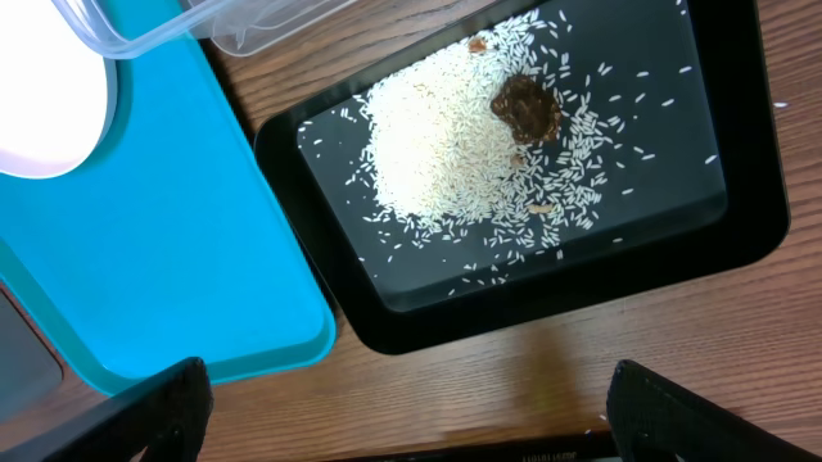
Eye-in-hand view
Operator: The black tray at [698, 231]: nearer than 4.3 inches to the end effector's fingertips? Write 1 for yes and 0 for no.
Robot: 0
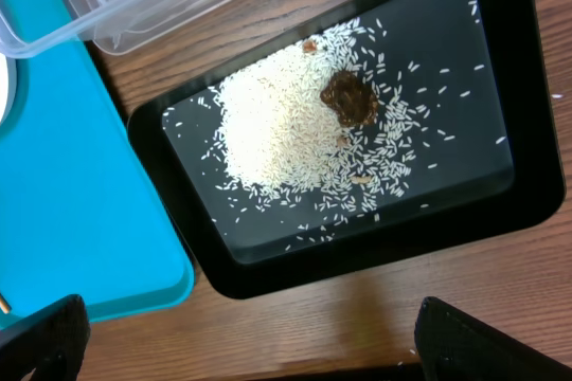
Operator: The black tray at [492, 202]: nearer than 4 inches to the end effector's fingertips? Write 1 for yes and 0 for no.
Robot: 0
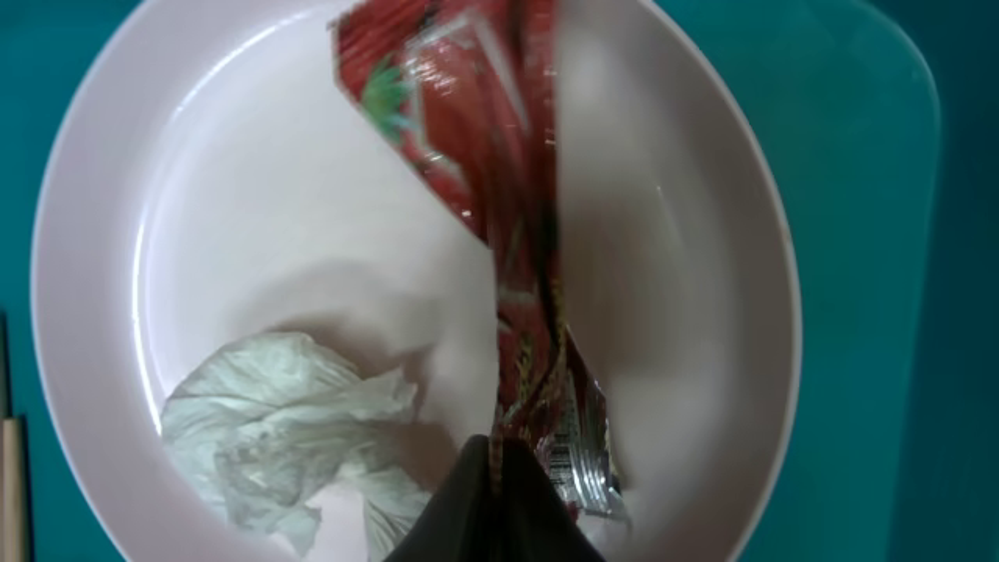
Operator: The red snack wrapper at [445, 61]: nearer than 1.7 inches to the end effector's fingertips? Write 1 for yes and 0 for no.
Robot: 0
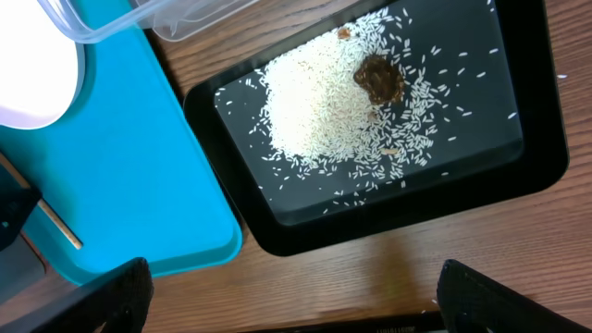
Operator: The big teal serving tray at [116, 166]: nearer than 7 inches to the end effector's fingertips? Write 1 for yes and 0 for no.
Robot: 0
